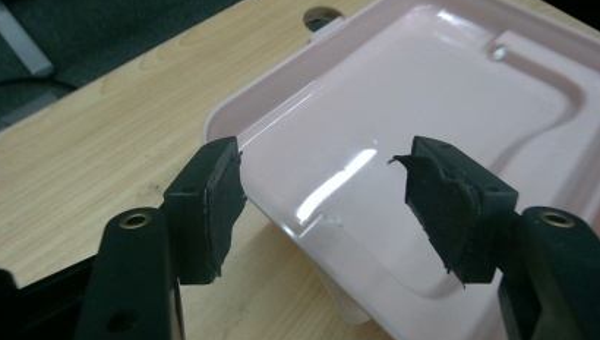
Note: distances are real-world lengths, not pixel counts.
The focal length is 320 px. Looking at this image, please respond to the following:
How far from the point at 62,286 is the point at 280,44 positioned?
310 millimetres

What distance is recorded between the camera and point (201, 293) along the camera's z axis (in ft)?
0.703

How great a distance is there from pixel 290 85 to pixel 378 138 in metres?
0.059

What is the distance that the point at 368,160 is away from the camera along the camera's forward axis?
17.2cm

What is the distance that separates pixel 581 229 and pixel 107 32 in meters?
1.498

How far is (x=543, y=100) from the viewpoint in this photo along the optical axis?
194 millimetres

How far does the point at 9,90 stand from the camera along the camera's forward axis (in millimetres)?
1058

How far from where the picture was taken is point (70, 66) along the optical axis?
112.6 cm

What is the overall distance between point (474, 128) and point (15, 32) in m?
1.524

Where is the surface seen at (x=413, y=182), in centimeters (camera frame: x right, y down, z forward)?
(3.6, 0.4, 10.1)

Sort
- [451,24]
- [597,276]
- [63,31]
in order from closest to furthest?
[597,276] < [451,24] < [63,31]

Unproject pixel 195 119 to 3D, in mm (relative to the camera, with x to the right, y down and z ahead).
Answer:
(-92, -45, 281)

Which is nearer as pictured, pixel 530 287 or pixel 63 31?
pixel 530 287

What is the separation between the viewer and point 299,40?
0.338 m

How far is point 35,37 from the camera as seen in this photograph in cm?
117.2

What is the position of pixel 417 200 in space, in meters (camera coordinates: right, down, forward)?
(0.037, 0.009, 0.099)

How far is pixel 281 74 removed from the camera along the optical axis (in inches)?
6.91

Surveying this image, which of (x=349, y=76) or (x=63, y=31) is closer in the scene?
(x=349, y=76)

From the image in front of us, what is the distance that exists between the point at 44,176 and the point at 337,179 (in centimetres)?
23.0

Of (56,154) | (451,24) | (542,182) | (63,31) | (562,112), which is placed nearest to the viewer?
(542,182)

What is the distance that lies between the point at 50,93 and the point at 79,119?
1.049m

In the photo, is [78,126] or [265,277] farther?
[78,126]

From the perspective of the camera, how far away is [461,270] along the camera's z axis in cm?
8.1
